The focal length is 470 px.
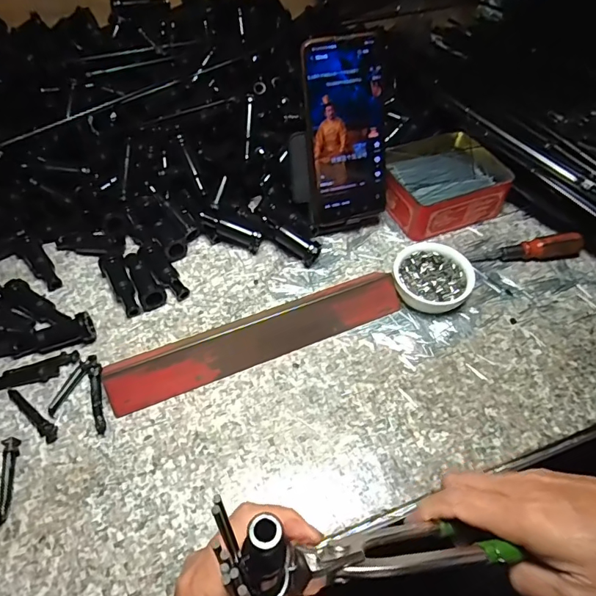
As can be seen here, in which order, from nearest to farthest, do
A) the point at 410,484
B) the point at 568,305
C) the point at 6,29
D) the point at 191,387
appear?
the point at 410,484 → the point at 191,387 → the point at 568,305 → the point at 6,29

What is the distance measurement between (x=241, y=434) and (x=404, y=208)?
28.1cm

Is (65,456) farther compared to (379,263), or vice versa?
(379,263)

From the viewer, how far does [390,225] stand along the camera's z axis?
509 mm

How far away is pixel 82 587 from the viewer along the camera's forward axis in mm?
297

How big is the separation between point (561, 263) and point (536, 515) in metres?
0.311

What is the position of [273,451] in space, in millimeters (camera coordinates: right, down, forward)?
(-19, 116, 353)

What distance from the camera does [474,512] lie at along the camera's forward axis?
0.859 feet

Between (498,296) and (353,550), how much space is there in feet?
0.988

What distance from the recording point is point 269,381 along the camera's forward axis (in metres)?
0.389

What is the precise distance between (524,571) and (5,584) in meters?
0.313

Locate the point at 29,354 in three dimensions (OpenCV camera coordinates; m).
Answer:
(-0.231, 0.049, 0.402)

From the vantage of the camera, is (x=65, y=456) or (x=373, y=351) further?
(x=373, y=351)

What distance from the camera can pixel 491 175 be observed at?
1.711 feet

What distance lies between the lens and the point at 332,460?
350 millimetres

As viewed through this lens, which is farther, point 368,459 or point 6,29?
point 6,29

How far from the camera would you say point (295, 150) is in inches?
17.62

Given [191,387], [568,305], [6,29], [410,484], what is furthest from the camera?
[6,29]

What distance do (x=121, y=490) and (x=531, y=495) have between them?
0.876 ft

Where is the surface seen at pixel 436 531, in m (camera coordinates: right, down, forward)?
(0.081, 0.137, 0.274)

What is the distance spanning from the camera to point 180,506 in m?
0.328

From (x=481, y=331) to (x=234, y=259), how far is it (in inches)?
9.72

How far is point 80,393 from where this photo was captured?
14.94 inches
